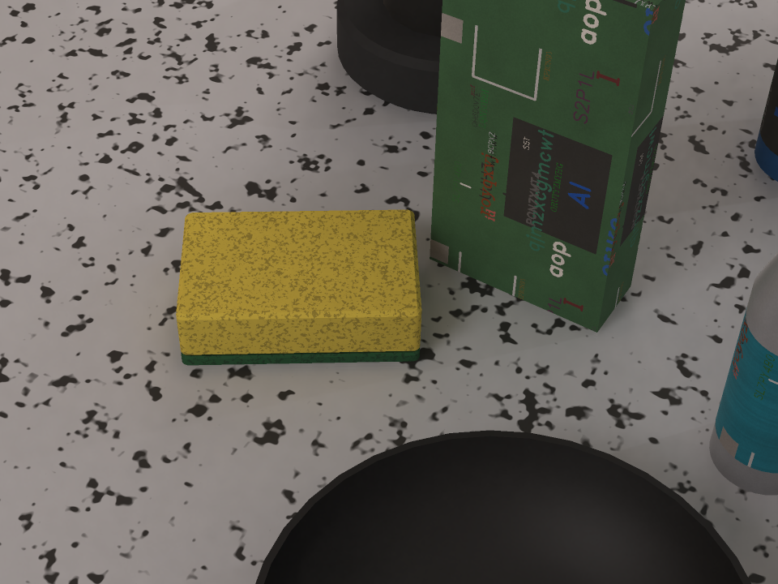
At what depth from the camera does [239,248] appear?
65.1 centimetres

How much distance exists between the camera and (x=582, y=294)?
2.133 feet

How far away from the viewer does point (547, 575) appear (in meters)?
0.559

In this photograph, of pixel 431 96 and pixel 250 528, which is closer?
pixel 250 528

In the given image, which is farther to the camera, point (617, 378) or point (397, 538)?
point (617, 378)

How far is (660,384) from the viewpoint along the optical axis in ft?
2.099

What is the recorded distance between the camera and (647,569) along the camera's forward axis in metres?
0.546

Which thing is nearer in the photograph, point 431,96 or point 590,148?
point 590,148

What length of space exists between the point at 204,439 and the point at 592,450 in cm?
16.9

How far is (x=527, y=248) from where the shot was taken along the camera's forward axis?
0.651m

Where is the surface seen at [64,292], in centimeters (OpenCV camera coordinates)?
(-15.4, 0.0, 67.5)

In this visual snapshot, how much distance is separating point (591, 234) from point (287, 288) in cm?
13.6

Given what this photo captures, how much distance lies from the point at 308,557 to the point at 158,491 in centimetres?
9.0

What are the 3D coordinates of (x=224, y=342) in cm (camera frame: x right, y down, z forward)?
(-7.3, 2.3, 63.2)

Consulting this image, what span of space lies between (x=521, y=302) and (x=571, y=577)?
0.525ft

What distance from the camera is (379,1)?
2.592ft

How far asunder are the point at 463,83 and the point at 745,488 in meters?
0.209

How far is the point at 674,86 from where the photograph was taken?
797mm

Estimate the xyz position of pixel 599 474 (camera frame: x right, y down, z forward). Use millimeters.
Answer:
(82, 72, 556)

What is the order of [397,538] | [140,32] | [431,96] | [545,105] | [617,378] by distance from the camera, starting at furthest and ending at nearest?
1. [140,32]
2. [431,96]
3. [617,378]
4. [545,105]
5. [397,538]

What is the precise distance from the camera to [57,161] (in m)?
0.742

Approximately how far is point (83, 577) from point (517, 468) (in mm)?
177

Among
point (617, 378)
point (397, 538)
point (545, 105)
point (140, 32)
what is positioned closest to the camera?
point (397, 538)
